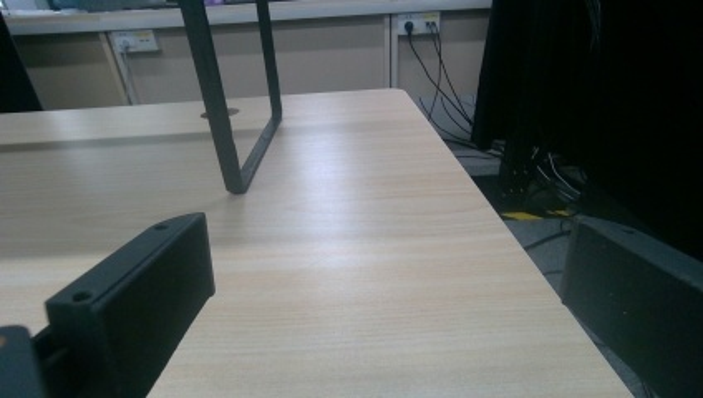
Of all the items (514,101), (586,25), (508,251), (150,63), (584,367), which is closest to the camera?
(584,367)

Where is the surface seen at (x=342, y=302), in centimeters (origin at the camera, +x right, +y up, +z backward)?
(-0.4, -4.6, -16.0)

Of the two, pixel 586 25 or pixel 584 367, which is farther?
pixel 586 25

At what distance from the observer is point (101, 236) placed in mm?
220

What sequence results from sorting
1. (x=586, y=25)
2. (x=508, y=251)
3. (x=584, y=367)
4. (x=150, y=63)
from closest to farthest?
(x=584, y=367) → (x=508, y=251) → (x=586, y=25) → (x=150, y=63)

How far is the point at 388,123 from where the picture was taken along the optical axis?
0.385 m

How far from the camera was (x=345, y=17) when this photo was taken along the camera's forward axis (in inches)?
56.98

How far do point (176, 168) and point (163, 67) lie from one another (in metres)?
1.518

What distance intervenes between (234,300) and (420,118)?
0.295m

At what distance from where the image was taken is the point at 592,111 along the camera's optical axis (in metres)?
1.152

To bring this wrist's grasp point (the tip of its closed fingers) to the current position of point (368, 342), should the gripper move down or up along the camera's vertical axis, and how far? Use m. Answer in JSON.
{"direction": "down", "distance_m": 0.049}

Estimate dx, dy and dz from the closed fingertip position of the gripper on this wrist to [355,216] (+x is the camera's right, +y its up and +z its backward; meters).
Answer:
(-0.006, -0.004, -0.111)

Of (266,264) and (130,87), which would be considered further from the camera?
(130,87)

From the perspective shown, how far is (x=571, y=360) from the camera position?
12.8cm

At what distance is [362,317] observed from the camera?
0.152m

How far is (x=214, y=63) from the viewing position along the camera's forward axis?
0.214 metres

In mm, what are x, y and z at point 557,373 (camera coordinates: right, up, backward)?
(71, -60, -124)

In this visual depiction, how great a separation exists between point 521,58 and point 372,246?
1.252m

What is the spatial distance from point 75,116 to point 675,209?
4.435ft

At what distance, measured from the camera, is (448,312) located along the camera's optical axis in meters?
0.151

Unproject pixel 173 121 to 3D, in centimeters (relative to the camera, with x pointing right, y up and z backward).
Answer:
(-22.0, 9.6, -44.5)

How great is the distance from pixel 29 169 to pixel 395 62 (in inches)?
55.19

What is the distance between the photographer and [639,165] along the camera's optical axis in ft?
3.440

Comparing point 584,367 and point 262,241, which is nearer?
point 584,367

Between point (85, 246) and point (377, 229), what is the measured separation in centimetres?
17.2

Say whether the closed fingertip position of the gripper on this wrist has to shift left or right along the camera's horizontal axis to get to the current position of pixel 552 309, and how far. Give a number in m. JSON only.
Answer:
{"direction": "right", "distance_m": 0.075}

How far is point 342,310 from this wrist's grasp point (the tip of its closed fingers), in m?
0.061
